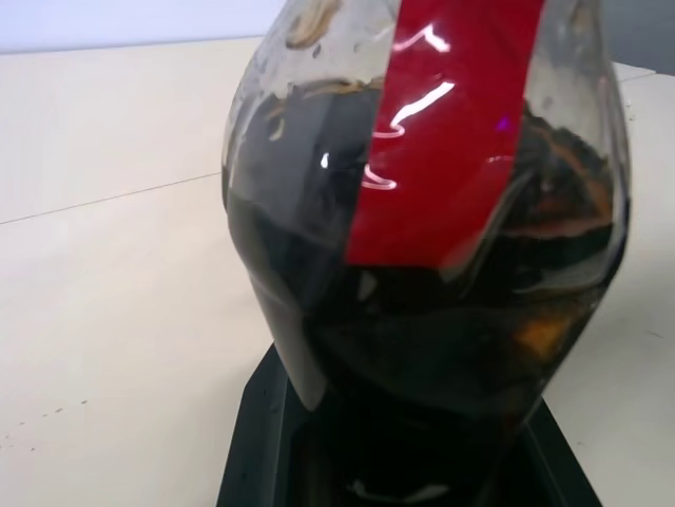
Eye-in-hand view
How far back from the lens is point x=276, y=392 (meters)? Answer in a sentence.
The range from the camera to point x=276, y=392 is 0.067 m.
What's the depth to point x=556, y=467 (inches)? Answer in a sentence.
Along the camera's viewing axis, point x=556, y=467 is 2.5 in out.
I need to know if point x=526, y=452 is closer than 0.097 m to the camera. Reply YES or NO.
YES
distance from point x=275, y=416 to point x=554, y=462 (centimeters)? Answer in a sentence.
The real-world distance between point x=275, y=416 and point x=554, y=462 is approximately 4.4 cm.
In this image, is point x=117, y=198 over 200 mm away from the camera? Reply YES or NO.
YES
